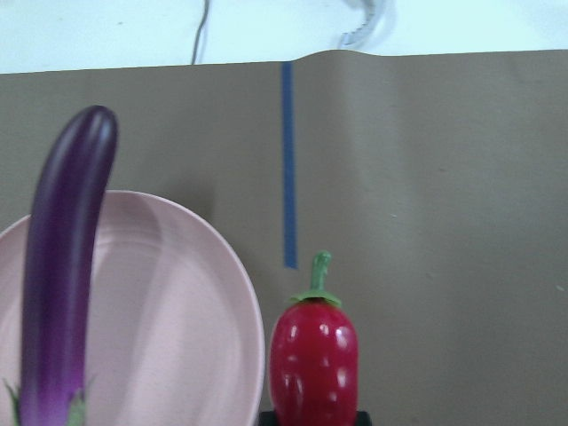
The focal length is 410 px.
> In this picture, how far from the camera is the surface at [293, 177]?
0.330 meters
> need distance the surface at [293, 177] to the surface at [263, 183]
0.024 meters
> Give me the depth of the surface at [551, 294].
0.280 meters
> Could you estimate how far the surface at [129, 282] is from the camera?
0.301 meters
